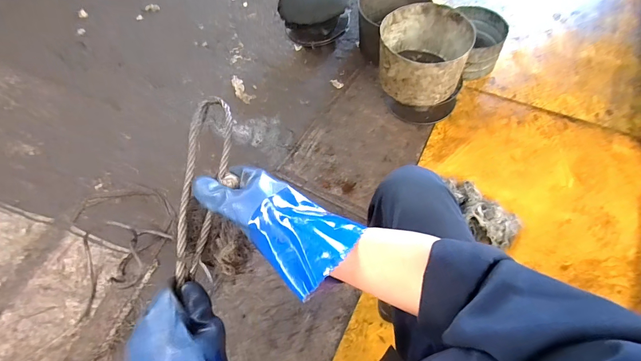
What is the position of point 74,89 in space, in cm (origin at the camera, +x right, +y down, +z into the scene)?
(-92.1, -34.6, 130.5)

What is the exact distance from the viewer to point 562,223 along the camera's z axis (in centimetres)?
91.7

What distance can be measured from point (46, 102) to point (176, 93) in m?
0.465

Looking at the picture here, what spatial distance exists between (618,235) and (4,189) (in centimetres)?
184.2

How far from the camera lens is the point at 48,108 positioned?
126.9cm

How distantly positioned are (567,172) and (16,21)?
2.292 meters

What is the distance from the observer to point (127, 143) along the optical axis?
1.196 meters

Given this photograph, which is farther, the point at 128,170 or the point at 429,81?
the point at 128,170

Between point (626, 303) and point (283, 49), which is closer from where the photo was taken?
point (626, 303)

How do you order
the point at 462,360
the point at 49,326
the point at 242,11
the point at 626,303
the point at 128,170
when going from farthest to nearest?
the point at 242,11 > the point at 128,170 > the point at 49,326 > the point at 626,303 > the point at 462,360

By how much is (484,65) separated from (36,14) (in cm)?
195.9

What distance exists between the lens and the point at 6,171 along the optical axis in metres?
1.166

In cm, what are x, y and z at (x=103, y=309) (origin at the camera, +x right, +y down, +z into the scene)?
(-57.4, 34.3, 93.3)

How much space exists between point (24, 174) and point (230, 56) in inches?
31.88

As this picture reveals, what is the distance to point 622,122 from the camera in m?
1.036

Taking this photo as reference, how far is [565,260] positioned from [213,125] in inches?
46.06

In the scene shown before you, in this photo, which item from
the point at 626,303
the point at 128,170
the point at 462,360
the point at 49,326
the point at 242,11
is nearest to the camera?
the point at 462,360

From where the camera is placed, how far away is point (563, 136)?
41.25 inches

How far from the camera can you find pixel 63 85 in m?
1.326

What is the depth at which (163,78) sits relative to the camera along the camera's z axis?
1331 millimetres

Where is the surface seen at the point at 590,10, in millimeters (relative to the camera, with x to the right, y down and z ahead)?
(1205, -757, 1388)

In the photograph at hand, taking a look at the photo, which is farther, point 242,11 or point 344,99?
point 242,11

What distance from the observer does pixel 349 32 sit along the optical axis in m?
1.402
